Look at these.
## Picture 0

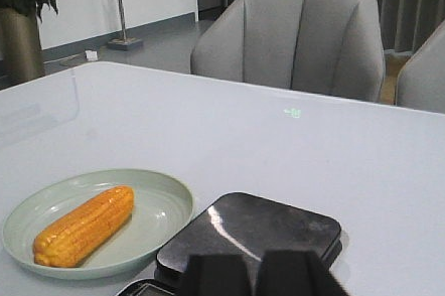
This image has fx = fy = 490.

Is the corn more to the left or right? Left
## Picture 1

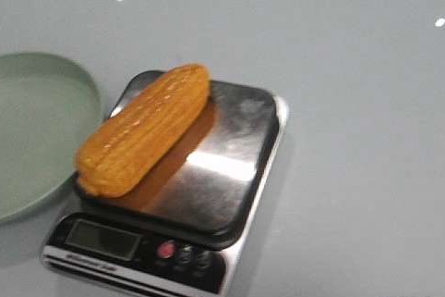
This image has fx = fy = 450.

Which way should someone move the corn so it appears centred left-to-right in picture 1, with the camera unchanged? Right
